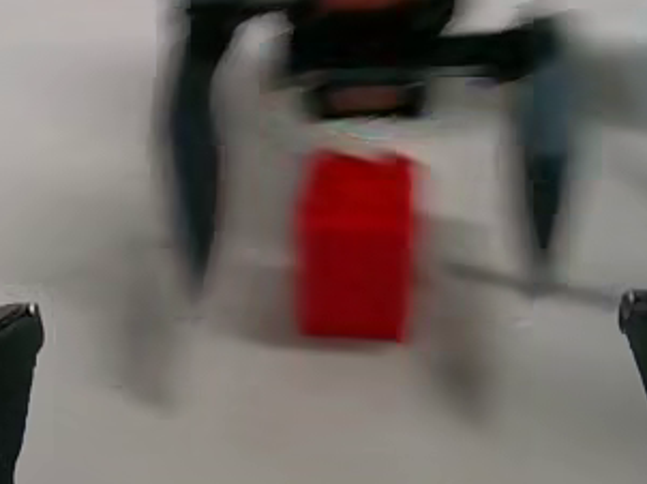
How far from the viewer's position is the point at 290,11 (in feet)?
0.750

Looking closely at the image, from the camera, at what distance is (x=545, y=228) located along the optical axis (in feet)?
0.718

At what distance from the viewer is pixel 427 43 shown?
0.239m

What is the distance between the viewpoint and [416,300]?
24.1cm

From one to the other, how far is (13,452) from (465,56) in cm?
18.1

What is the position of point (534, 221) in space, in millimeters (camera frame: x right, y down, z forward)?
(53, -5, 220)

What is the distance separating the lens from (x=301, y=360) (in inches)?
8.70

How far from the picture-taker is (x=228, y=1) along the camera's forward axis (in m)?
0.224

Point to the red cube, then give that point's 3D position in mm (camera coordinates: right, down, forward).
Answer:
(354, 245), at (7, 1, 202)

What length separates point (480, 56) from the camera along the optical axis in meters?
0.238

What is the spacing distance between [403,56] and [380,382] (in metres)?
0.090

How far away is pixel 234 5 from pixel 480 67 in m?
0.070

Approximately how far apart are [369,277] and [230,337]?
4.5cm

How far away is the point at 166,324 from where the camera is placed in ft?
0.756

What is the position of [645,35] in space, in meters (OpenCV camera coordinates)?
(0.147, -0.095, 0.402)
